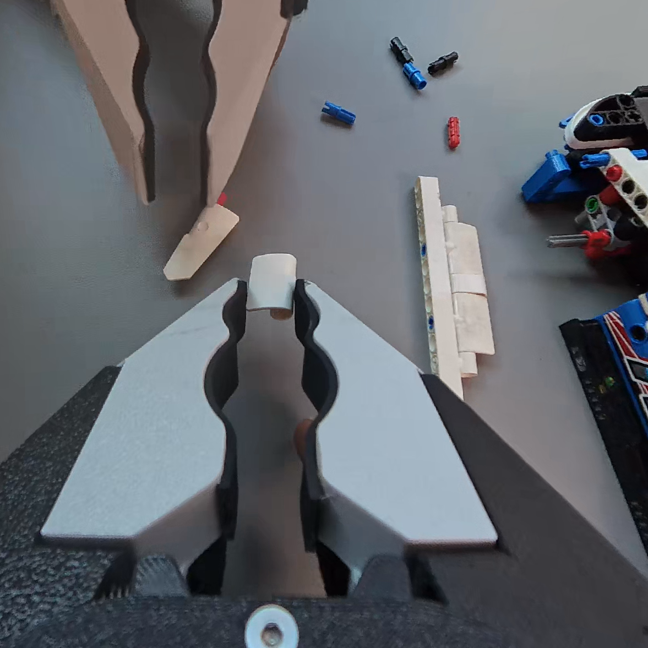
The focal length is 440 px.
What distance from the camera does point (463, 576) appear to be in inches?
2.42

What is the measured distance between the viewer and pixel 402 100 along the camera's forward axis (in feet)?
0.724

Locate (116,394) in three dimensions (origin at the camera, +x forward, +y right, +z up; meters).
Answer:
(0.084, -0.042, -0.014)

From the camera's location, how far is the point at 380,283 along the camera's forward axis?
18.4cm

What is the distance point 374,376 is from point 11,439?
12.9cm

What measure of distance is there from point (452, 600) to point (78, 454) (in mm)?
61

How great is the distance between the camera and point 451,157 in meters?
0.213

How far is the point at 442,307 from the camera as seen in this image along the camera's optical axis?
17.7 centimetres

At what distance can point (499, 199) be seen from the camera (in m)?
0.209

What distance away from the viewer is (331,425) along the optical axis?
0.082m

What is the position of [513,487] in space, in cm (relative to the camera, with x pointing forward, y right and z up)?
(7.4, 2.9, -2.6)

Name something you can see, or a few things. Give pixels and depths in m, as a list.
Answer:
- wedge [201,243]: 0.170 m
- long white beam assembly [447,282]: 0.181 m

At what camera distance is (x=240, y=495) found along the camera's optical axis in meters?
0.147
